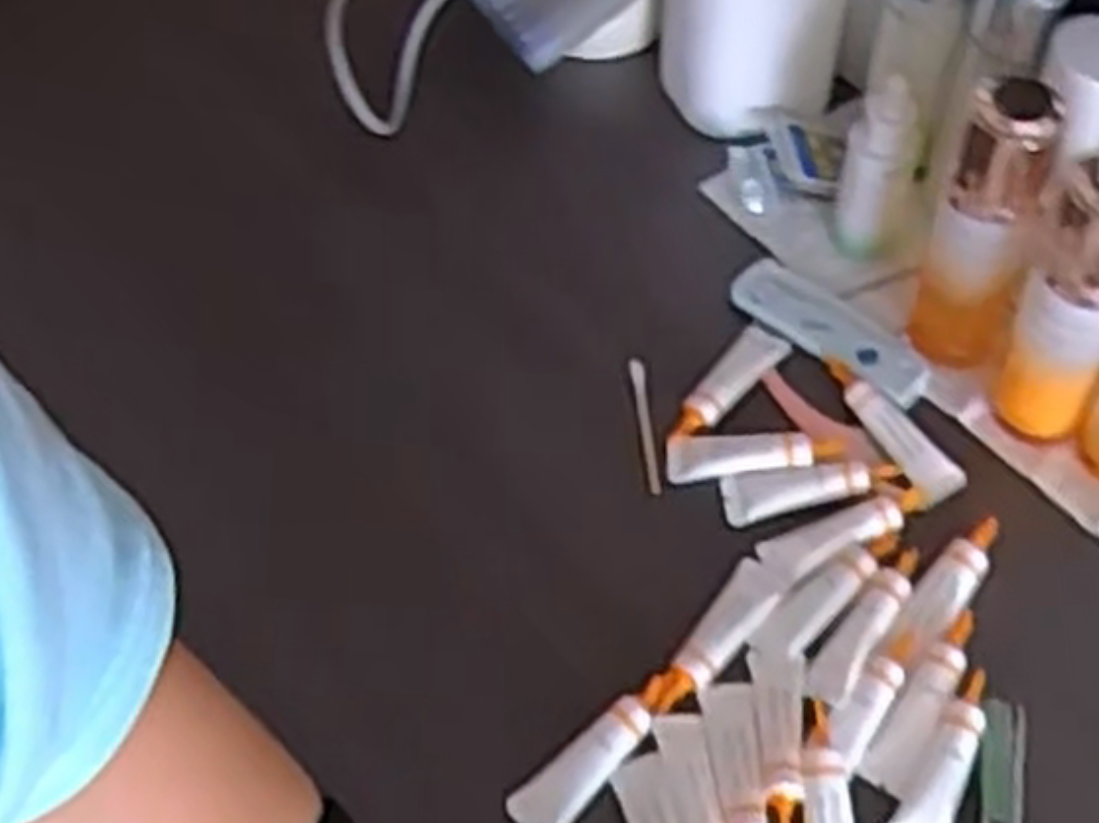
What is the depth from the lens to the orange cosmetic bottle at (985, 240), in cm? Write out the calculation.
Edges: (1024, 77), (941, 365)
Physical size across the view: about 13.8 cm
Size in pixels = sqrt((1024 - 941)^2 + (365 - 77)^2) = 300 px
Focal length: about 1480 px
Depth = focal length * physical size / size in pixels = 1480 * 13.8 / 300 = 68.1 cm
